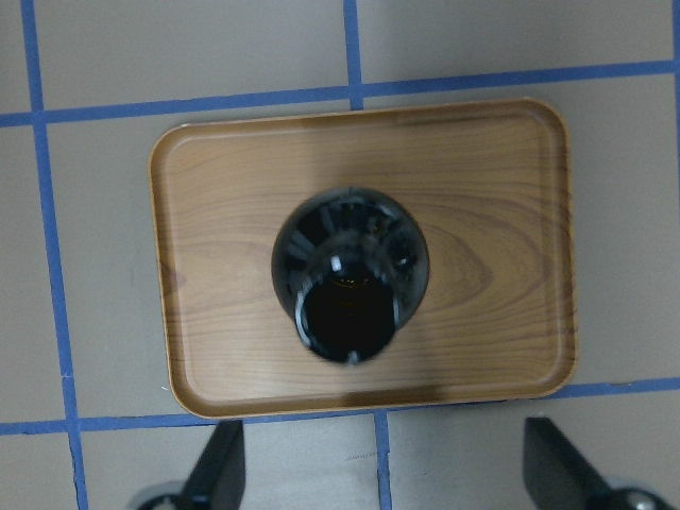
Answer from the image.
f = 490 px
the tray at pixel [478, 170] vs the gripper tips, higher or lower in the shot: Higher.
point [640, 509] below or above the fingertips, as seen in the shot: Below.
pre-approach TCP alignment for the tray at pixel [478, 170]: Right 9.0 centimetres and up 10.0 centimetres.
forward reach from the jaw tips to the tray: 22.1 centimetres.
